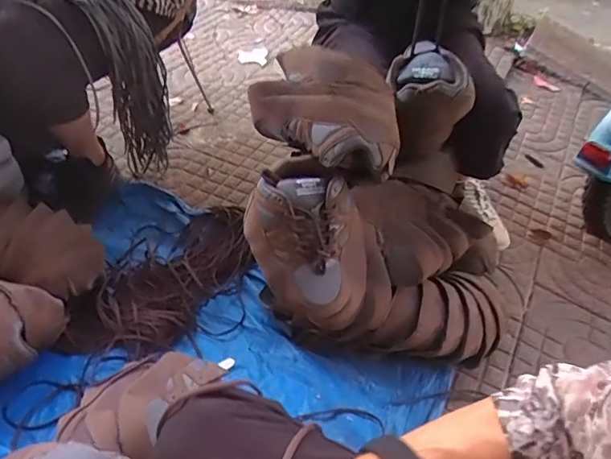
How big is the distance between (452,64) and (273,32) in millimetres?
1366

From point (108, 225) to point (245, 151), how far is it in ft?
1.358

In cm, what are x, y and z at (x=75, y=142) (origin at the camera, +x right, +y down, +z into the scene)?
(-51.8, -19.7, 109.2)

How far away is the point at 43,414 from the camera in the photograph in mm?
803

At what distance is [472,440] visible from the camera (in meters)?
0.321

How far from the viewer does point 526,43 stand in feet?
5.352

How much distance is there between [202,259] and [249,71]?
2.918 feet

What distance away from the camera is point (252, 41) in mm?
1924

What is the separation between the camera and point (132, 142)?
1.203 m

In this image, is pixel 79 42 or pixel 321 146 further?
pixel 79 42

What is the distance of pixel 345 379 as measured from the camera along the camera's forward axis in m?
0.848

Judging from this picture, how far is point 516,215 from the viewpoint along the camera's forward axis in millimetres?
1195

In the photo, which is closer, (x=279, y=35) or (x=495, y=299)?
(x=495, y=299)

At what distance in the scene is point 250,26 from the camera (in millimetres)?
2010

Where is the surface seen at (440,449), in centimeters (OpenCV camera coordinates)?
(8.8, 14.3, 31.5)

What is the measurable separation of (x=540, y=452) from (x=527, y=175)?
112.9 cm

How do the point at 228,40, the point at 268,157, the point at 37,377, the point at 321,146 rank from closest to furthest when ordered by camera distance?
the point at 321,146, the point at 37,377, the point at 268,157, the point at 228,40

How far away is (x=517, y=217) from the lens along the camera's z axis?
3.902 ft

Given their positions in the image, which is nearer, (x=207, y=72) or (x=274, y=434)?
(x=274, y=434)

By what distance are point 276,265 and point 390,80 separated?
35.3cm

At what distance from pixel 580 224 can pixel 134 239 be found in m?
1.076

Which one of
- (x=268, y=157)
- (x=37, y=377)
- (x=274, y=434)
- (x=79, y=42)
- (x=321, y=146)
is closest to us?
(x=274, y=434)

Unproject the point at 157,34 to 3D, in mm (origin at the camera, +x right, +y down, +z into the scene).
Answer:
(-328, -433, 1074)
